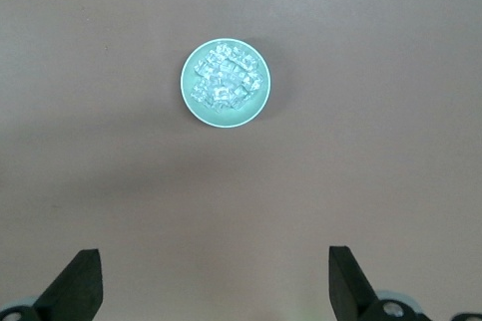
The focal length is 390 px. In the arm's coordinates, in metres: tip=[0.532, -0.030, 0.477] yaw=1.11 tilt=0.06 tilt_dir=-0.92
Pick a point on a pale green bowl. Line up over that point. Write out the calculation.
Pale green bowl: at (229, 118)
Spot straight below the gripper: (238, 103)
Gap right in the picture ~ -0.015 m
Gap up in the picture ~ -0.021 m
Picture right, in the arm's axes = (cos(yaw), sin(yaw)) = (cos(1.11), sin(1.11)) = (0.445, 0.896)
Picture up, in the arm's axes = (-sin(yaw), cos(yaw)) = (-0.896, 0.445)
Move = gap right * picture right + gap up * picture up = -0.015 * (0.445, 0.896) + (-0.021) * (-0.896, 0.445) = (0.012, -0.023) m
New position = tip + move = (0.532, -0.030) + (0.012, -0.023) = (0.544, -0.053) m
Length of the move = sqrt(0.012**2 + (-0.023)**2) = 0.026 m
Lined up before moving (within 0.02 m)? 0.026 >= 0.02, so no
